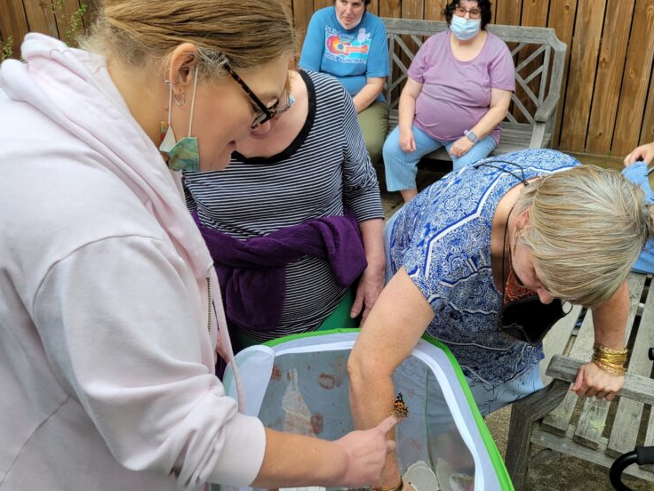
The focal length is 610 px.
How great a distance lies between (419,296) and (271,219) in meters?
0.54

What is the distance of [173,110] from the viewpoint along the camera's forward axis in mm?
941

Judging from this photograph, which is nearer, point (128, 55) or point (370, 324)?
point (128, 55)

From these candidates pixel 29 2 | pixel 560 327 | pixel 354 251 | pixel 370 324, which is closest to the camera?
pixel 370 324

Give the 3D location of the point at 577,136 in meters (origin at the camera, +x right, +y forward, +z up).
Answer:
(1.83, 4.37, 0.80)

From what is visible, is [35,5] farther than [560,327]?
Yes

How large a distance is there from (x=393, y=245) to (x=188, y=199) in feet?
2.08

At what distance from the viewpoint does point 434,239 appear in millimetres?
1427

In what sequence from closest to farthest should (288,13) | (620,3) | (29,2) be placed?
(288,13) → (620,3) → (29,2)

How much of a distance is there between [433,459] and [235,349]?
736mm

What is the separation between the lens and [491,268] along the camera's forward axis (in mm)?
1423

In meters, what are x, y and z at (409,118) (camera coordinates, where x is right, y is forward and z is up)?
(0.56, 4.16, 0.86)

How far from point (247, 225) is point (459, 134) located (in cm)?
269

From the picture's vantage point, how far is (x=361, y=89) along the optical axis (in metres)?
4.44

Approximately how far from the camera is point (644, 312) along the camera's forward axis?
2455 mm

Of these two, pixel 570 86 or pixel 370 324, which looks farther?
pixel 570 86

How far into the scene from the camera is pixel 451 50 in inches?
159

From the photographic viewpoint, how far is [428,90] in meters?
4.10

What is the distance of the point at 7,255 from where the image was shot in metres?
0.77

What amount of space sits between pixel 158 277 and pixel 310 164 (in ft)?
3.08

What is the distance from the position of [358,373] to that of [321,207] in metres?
0.58

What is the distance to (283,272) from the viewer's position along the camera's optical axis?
177 cm

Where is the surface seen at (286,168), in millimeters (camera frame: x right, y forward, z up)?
(-107, 1671, 207)
